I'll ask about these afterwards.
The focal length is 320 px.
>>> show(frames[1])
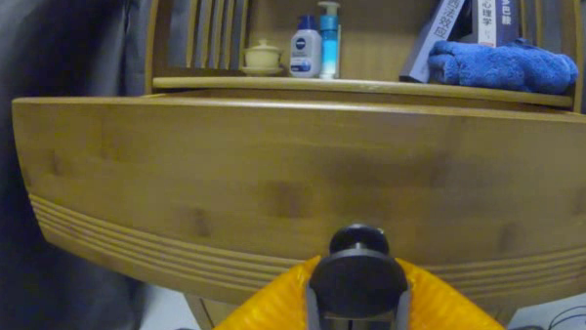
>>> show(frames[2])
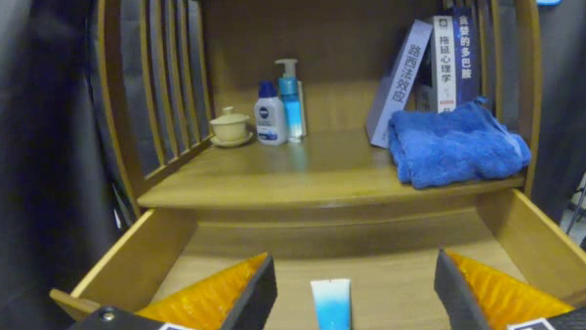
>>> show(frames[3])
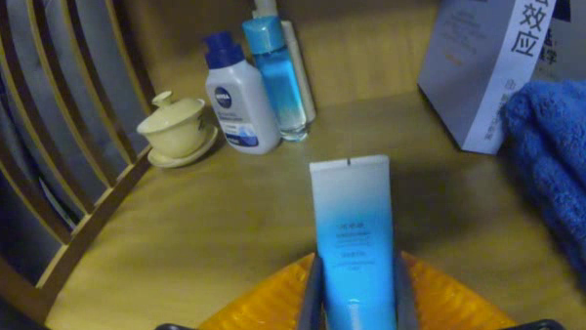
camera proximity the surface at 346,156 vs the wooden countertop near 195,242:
the wooden countertop near 195,242
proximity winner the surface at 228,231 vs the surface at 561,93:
the surface at 561,93
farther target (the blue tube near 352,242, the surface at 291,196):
the surface at 291,196
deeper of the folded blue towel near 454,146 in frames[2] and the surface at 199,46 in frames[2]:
the surface at 199,46 in frames[2]
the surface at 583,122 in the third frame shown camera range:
114 mm
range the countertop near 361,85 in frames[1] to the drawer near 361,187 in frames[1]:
217 mm
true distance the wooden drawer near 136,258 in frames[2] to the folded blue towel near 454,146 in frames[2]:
435 mm
